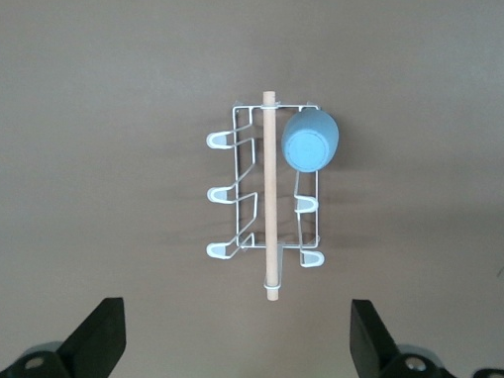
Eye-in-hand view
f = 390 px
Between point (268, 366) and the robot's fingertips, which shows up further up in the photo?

the robot's fingertips

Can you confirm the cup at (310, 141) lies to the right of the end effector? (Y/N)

Y

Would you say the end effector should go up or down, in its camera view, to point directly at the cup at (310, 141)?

up

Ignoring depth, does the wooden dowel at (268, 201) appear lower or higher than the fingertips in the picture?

higher

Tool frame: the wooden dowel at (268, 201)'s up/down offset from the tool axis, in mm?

up: 9mm

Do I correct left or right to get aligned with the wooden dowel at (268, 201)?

right

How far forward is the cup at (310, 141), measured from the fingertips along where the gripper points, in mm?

approximately 288mm

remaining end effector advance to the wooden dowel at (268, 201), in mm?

approximately 286mm

